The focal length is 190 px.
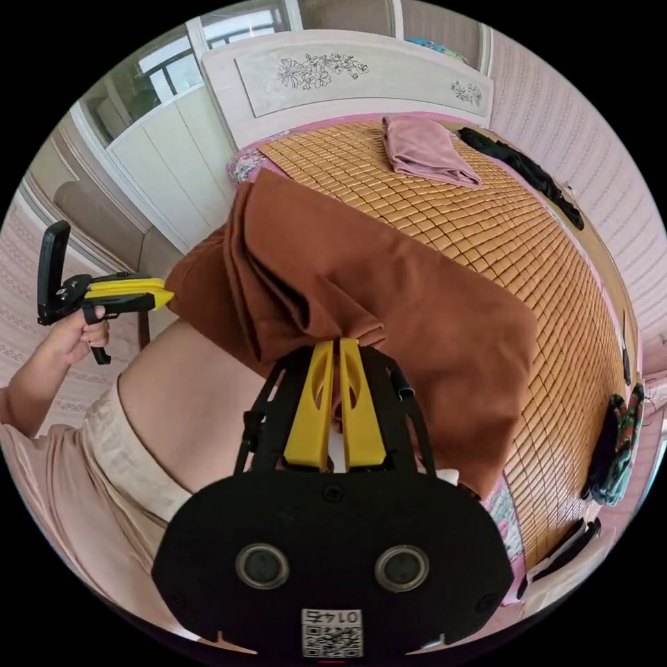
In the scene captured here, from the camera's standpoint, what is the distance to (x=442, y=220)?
0.868 feet

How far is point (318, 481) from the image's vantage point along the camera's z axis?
0.151 ft

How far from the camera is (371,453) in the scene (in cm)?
5.9

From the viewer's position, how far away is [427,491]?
1.63 inches

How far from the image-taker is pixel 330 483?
0.150 ft

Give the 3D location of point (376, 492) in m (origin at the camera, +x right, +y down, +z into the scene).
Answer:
(0.011, 0.042, 0.043)

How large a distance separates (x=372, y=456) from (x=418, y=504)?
0.023 m

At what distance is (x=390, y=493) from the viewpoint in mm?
42

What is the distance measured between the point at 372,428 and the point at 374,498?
0.028 meters

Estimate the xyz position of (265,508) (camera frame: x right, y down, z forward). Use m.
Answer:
(-0.019, 0.045, 0.039)

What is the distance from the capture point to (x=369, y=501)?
41mm

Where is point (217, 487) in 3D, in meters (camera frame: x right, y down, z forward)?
(-0.035, 0.044, 0.041)

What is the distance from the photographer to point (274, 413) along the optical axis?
0.072 m

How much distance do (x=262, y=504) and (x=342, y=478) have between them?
24mm

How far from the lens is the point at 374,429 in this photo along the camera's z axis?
0.219 feet
